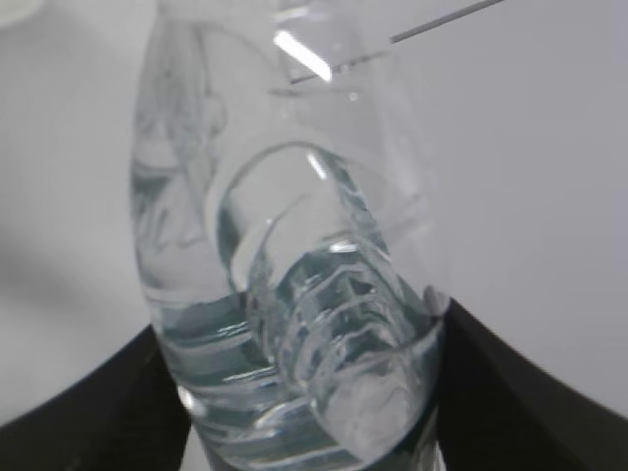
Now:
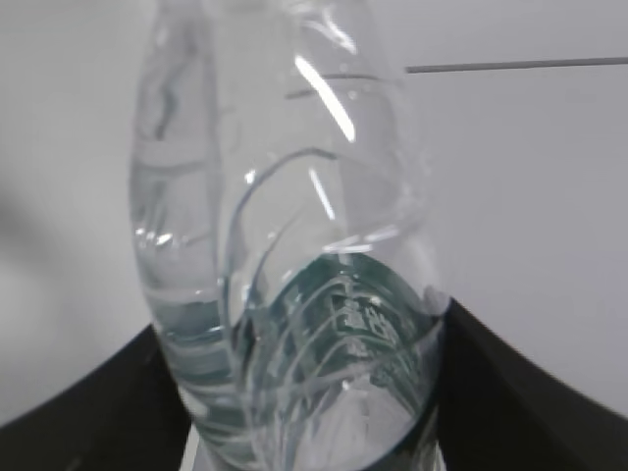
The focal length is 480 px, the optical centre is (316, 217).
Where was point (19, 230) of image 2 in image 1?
[74, 297]
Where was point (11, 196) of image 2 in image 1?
[58, 269]
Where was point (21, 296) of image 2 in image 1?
[93, 357]
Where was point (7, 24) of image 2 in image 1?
[10, 117]
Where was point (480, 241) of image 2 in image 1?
[523, 183]
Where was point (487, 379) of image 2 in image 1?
on the gripper
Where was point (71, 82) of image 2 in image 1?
[84, 152]
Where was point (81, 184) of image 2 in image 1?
[120, 241]
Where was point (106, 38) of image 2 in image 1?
[105, 102]
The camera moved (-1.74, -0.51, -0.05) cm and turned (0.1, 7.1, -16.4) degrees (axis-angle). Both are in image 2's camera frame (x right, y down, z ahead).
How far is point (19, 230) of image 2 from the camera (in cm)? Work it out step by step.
In image 1: (74, 297)
Lens distortion: small
Without the rotation = (74, 297) rotated by (-0.1, -7.1, 16.4) degrees = (-20, 218)
Parallax in x = -20 - 19 = -39 px
Pixels from centre = -20 - 316 = -336 px
Depth = (focal length * move right - pixels from centre * move ahead) / parallax = (480 * (-1.74) - (-336) * (-0.05)) / (-39) = (-835.2 - 16.8) / (-39) = -852 / (-39) = 21.8 cm
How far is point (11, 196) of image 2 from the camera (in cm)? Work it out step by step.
In image 1: (58, 269)
Lens distortion: small
Without the rotation = (58, 269) rotated by (-0.1, -7.1, 16.4) degrees = (-29, 184)
Parallax in x = -29 - 11 = -40 px
Pixels from centre = -29 - 316 = -345 px
Depth = (focal length * move right - pixels from centre * move ahead) / parallax = (480 * (-1.74) - (-345) * (-0.05)) / (-40) = (-835.2 - 17.25) / (-40) = -852.45 / (-40) = 21.3 cm
